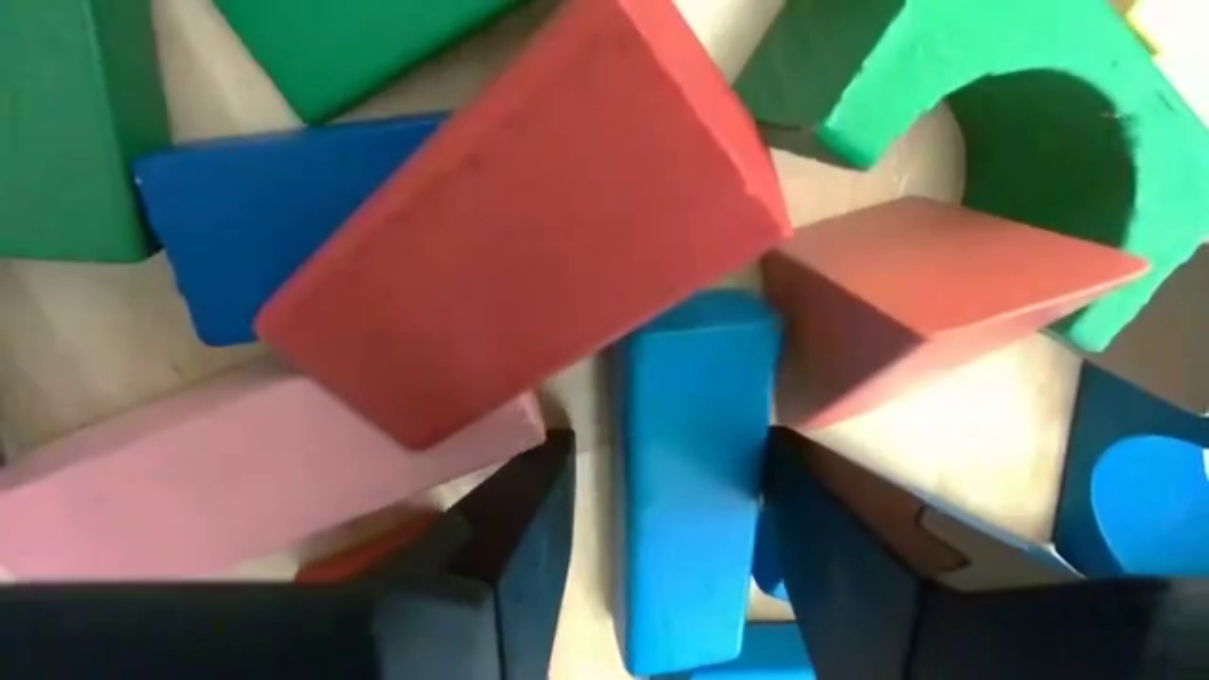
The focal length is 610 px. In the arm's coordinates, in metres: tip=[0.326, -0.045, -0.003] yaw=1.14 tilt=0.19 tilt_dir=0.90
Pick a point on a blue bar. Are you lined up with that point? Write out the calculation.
Blue bar: at (688, 484)
Where the gripper would land: (667, 446)
Gap right in the picture ~ 0.001 m
Gap up in the picture ~ -0.002 m
Picture right, in the arm's axes = (cos(yaw), sin(yaw)) = (cos(1.14), sin(1.14)) = (0.418, 0.909)
Picture up, in the arm's axes = (-sin(yaw), cos(yaw)) = (-0.909, 0.418)
Move = gap right * picture right + gap up * picture up = 0.001 * (0.418, 0.909) + (-0.002) * (-0.909, 0.418) = (0.002, 0.000) m
New position = tip + move = (0.326, -0.045) + (0.002, 0.000) = (0.328, -0.045) m
Distance to move = sqrt(0.002**2 + 0.000**2) = 0.002 m
Lined up (within 0.02 m)? 0.002 < 0.02, so yes
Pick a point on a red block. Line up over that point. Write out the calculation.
Red block: at (529, 246)
Where the gripper would land: (667, 446)
Gap right in the picture ~ -0.025 m
Gap up in the picture ~ 0.044 m
Picture right, in the arm's axes = (cos(yaw), sin(yaw)) = (cos(1.14), sin(1.14)) = (0.418, 0.909)
Picture up, in the arm's axes = (-sin(yaw), cos(yaw)) = (-0.909, 0.418)
Move = gap right * picture right + gap up * picture up = -0.025 * (0.418, 0.909) + 0.044 * (-0.909, 0.418) = (-0.050, -0.004) m
New position = tip + move = (0.326, -0.045) + (-0.050, -0.004) = (0.276, -0.049) m
Distance to move = sqrt((-0.050)**2 + (-0.004)**2) = 0.050 m
Lined up before moving (within 0.02 m)? 0.050 >= 0.02, so no
